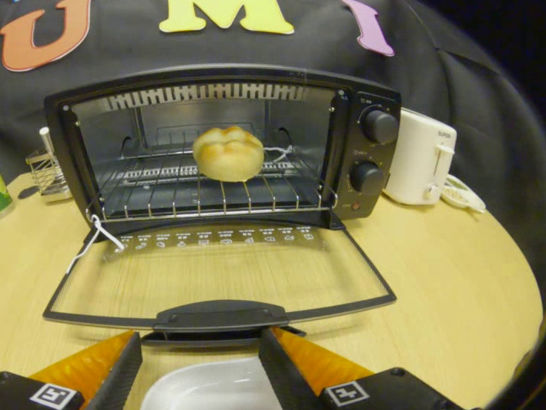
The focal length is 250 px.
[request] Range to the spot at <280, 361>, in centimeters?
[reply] Approximately 9.8 cm.
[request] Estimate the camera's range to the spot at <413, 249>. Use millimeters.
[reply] Approximately 286 mm.
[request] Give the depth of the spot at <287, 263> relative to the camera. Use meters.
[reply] Approximately 0.239 m.
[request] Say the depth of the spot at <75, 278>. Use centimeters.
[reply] Approximately 17.9 cm.
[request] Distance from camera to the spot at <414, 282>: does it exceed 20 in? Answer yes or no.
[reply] No.
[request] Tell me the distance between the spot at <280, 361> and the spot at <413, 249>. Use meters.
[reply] Approximately 0.261 m.
